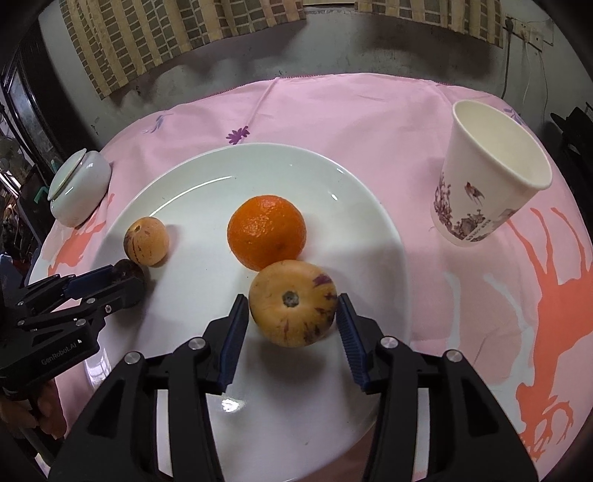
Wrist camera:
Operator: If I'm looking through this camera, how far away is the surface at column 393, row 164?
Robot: 17.8cm.
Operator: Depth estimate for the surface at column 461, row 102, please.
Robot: 8.9cm.
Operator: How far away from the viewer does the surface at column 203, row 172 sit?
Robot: 19.5cm.
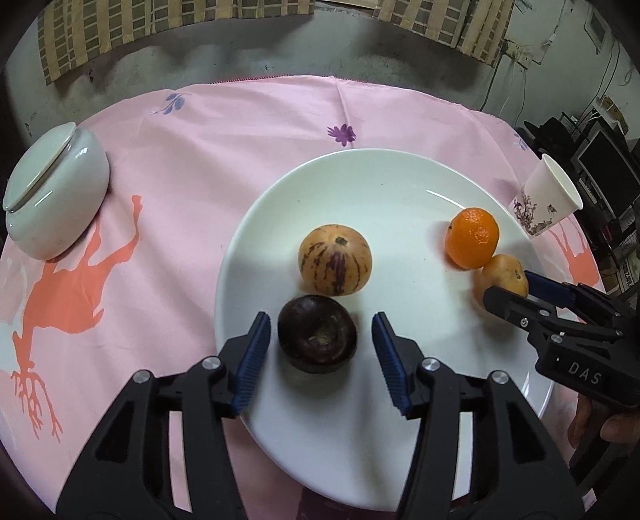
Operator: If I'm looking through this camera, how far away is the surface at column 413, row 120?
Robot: 27.2cm.
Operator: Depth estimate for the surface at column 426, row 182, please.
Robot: 19.7cm.
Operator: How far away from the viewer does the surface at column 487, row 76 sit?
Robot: 61.2cm.
